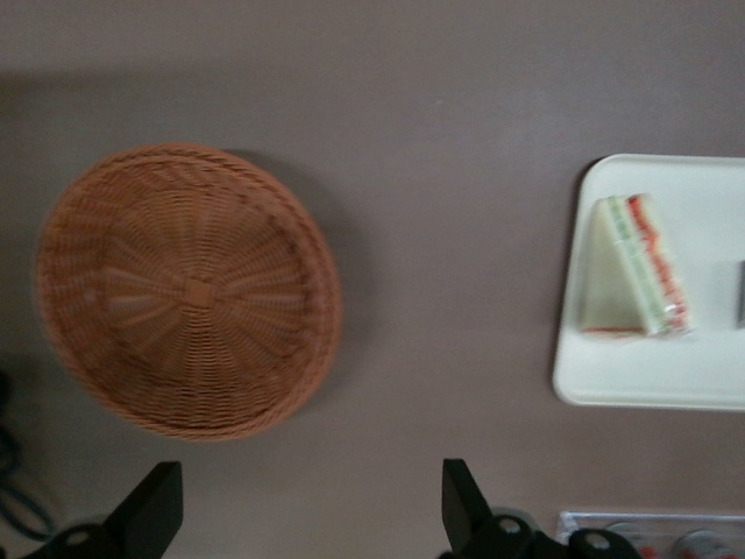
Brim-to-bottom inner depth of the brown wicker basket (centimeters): 4.3
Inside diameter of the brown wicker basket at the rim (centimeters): 27.4
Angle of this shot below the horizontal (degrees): 78
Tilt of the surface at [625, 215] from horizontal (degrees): 44
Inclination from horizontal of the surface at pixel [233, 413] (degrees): 47
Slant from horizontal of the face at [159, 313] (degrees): 2
